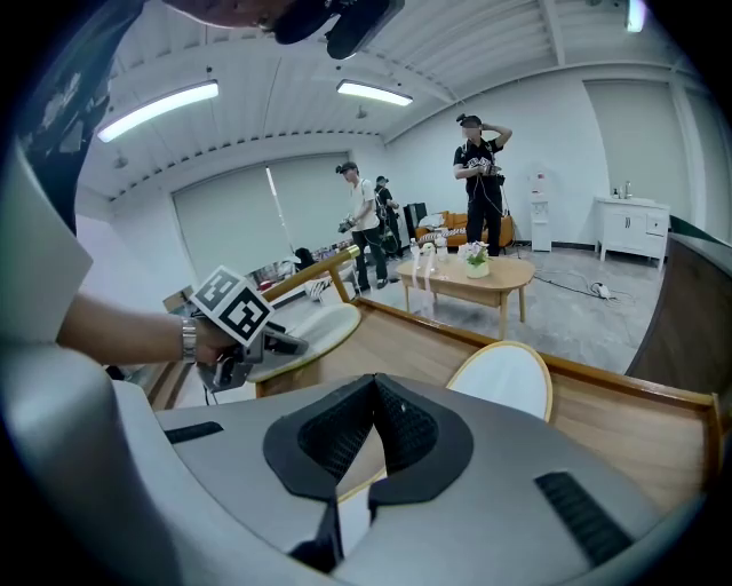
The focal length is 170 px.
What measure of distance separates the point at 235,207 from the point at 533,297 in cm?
427.4

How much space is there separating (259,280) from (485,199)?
11.798 feet

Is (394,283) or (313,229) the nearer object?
(394,283)

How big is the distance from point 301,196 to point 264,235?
101.0cm

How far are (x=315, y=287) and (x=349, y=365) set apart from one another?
8.136ft

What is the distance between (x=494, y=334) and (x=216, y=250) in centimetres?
394.5

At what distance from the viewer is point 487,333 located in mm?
1062

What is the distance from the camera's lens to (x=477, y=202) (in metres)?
1.432

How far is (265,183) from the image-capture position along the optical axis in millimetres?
2533

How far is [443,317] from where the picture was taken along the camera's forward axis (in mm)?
1389

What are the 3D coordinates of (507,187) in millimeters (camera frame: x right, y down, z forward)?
(2128, -1691, 2119)

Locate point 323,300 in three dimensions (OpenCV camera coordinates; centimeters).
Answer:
(-65.2, 10.3, 214.0)

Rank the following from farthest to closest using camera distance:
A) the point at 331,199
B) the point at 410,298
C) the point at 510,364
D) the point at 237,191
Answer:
the point at 331,199 > the point at 237,191 > the point at 410,298 > the point at 510,364

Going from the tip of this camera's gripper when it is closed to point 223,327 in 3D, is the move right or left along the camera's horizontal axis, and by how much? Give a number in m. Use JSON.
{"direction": "left", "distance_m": 0.167}

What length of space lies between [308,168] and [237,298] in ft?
12.381

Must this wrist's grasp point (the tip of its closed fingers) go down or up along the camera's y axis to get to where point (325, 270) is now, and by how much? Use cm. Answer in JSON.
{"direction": "up", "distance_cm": 10.4}

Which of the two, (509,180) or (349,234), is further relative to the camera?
(349,234)

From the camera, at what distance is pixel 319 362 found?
0.968 feet

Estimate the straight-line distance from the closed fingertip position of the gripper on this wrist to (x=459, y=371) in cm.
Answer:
13.4

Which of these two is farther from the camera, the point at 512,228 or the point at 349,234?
the point at 349,234

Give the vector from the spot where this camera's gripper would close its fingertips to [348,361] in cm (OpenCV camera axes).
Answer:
(-3.7, 6.3, 17.2)

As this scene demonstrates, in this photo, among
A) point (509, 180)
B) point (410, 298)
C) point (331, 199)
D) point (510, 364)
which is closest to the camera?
point (510, 364)

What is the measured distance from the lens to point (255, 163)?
7.403ft

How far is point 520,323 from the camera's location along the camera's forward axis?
3.309 ft

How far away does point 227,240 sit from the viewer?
2.422 m

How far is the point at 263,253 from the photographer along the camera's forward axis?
2.809 meters

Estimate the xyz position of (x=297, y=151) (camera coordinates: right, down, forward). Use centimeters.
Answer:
(-138.7, -254.7, 247.3)
